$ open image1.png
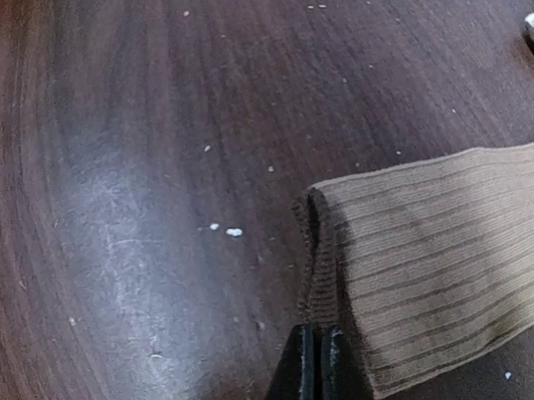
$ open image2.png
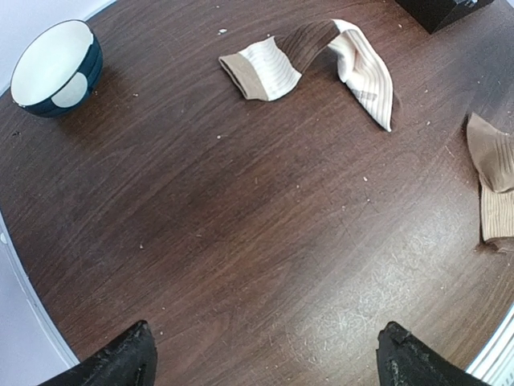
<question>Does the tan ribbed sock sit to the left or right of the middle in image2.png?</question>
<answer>right</answer>
